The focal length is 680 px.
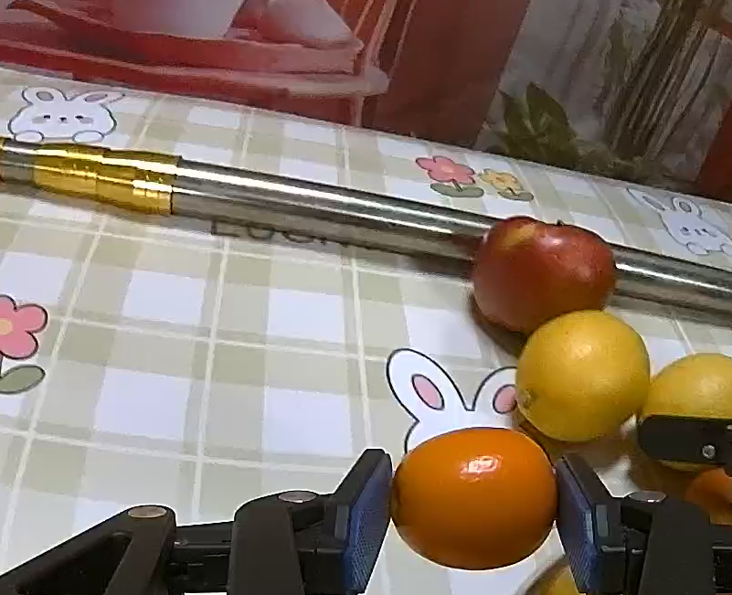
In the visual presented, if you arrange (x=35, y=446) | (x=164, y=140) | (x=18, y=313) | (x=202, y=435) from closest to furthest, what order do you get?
(x=35, y=446)
(x=202, y=435)
(x=18, y=313)
(x=164, y=140)

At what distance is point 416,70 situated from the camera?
2.145 feet

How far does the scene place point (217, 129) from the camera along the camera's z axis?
0.428 metres

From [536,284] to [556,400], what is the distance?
6.1 cm

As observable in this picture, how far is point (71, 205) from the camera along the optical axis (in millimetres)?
333

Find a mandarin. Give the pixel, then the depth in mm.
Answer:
(475, 497), 133 mm

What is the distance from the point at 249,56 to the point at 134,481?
48.3 cm

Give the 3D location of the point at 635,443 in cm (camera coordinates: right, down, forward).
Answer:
(12.4, 6.9, 29.6)

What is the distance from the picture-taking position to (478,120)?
0.699 meters

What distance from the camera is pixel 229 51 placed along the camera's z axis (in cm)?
60.7

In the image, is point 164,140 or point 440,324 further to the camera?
point 164,140

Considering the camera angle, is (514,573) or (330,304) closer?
(514,573)

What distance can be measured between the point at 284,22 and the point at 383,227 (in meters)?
0.342

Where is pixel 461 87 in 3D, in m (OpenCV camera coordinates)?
(0.093, -0.215, 0.672)

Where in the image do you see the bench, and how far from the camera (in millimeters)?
[117, 346], 273 millimeters

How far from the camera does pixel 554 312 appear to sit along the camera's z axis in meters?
0.304

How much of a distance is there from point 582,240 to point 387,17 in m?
0.395

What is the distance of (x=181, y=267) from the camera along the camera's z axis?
320 mm

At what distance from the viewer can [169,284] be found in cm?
30.9
